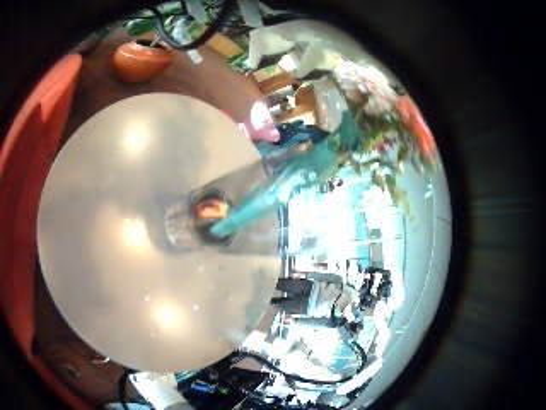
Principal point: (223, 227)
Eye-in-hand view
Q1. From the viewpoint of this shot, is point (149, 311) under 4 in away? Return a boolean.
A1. False

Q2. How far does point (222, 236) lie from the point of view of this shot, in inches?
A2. About 5.5 in.

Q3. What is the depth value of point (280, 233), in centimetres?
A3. About 10.1 cm.

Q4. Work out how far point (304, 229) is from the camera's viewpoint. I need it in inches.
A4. About 3.4 in.

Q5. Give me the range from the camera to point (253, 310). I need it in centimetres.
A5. About 44.1 cm.

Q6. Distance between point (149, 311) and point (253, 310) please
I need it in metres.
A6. About 0.398 m.

